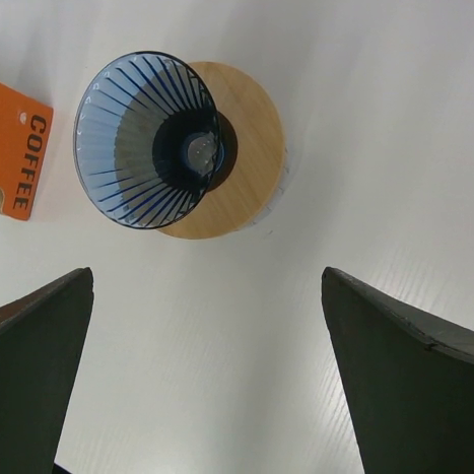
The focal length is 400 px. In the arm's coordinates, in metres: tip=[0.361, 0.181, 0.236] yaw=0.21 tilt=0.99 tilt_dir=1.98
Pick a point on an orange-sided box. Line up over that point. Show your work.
Orange-sided box: at (2, 124)
Going straight down, the gripper lands at: (278, 267)
Offset right in the picture ~ -0.238 m
Offset up in the picture ~ 0.131 m
Picture right, in the arm's axes = (cos(yaw), sin(yaw)) = (cos(0.21), sin(0.21)) = (0.978, 0.208)
Picture up, in the arm's axes = (-sin(yaw), cos(yaw)) = (-0.208, 0.978)
Move = offset right * picture right + offset up * picture up = -0.238 * (0.978, 0.208) + 0.131 * (-0.208, 0.978) = (-0.260, 0.079) m
New position = tip + move = (0.361, 0.181) + (-0.260, 0.079) = (0.101, 0.260) m
Distance to move = sqrt((-0.260)**2 + 0.079**2) = 0.272 m
Lined up before moving (within 0.02 m)? 0.272 >= 0.02, so no
